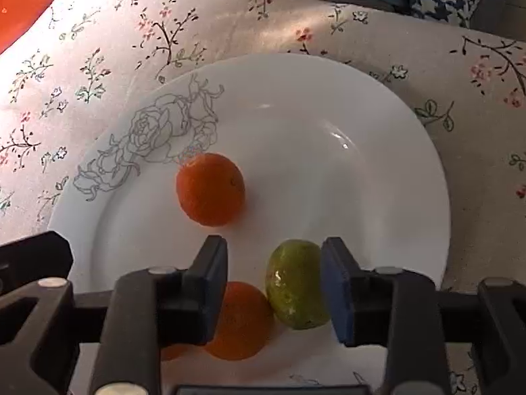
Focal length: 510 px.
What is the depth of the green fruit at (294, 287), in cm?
19.3
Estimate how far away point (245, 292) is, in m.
0.183
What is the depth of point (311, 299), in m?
0.175
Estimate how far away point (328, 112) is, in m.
0.243
